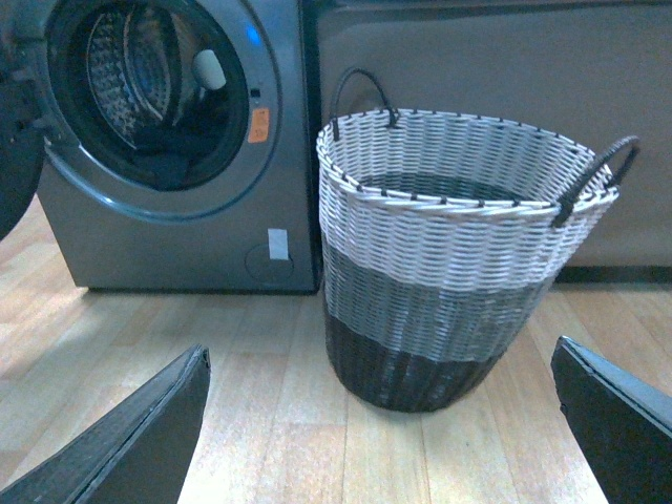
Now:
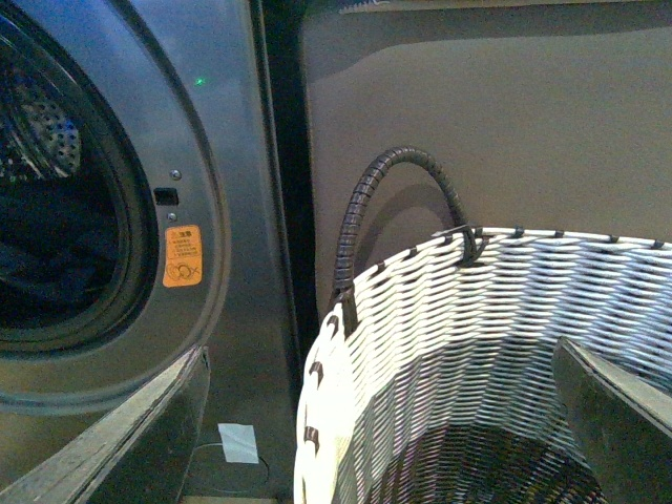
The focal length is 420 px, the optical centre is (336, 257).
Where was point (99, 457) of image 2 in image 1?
on the gripper
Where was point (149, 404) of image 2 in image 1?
on the gripper
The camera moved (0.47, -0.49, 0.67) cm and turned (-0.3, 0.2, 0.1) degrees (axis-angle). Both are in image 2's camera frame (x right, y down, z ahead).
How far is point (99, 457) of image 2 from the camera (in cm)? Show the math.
In image 1: it moves with the camera, so can't triangulate
Depth by eye: about 6.3 cm
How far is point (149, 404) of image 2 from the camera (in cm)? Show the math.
In image 1: it moves with the camera, so can't triangulate
Depth by eye: about 7.4 cm
